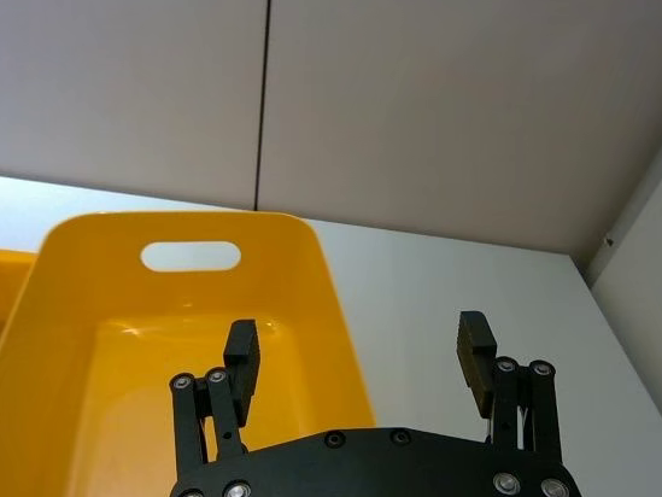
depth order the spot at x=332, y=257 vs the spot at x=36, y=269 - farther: spot at x=332, y=257
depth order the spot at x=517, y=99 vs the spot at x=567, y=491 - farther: spot at x=517, y=99
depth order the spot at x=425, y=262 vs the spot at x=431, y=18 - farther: spot at x=425, y=262
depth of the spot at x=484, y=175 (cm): 49.4
